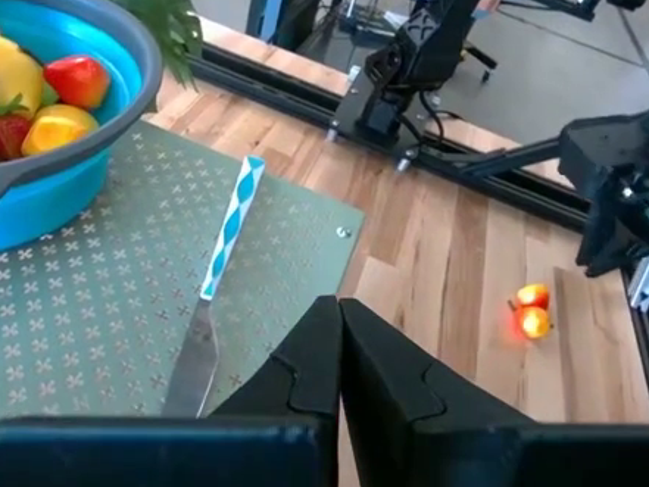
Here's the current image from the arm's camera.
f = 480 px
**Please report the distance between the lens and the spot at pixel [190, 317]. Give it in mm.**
239

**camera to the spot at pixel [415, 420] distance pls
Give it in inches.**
2

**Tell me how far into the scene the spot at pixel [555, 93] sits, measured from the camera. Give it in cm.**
325

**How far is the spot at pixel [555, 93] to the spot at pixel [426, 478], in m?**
3.68

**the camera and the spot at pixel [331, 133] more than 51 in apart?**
No.

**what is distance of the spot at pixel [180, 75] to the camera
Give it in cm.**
41

